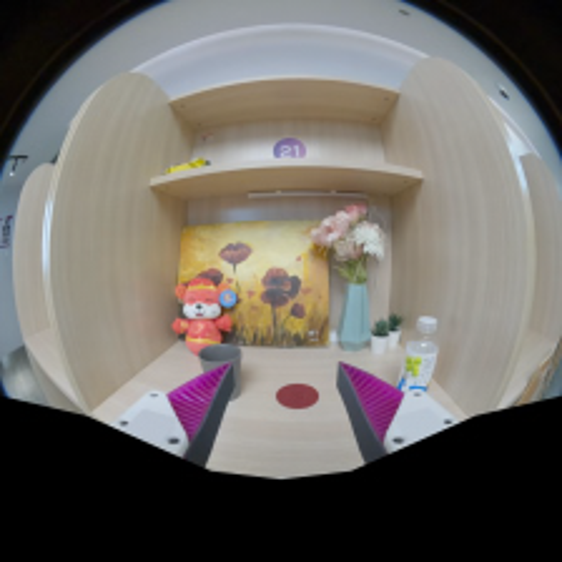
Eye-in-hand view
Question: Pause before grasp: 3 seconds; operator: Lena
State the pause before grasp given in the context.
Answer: 3 seconds

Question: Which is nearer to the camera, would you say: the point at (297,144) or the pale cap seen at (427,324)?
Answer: pale cap seen at (427,324)

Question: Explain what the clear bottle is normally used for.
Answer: It is normally used for holding a drink.

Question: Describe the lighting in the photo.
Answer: Bright and even

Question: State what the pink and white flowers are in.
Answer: The pink and white flowers are in a blue-green vase.

